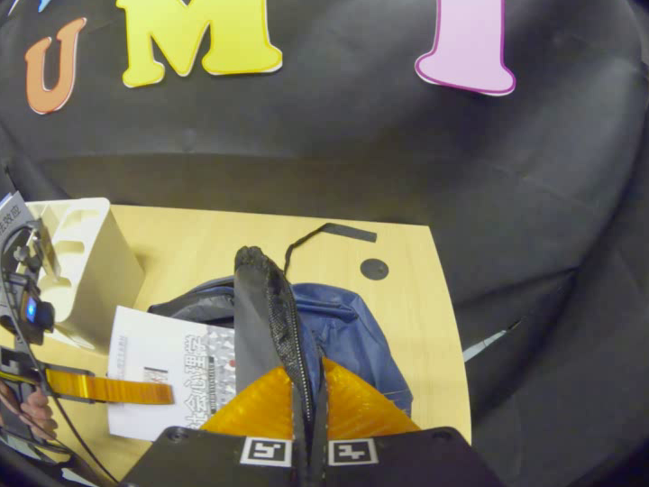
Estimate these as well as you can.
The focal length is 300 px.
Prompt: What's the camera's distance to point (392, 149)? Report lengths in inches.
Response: about 19.6 inches

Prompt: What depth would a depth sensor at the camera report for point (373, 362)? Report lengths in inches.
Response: about 14.3 inches

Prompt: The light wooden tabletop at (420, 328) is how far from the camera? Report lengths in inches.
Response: about 18.0 inches

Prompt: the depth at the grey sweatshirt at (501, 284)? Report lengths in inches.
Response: grey sweatshirt not visible

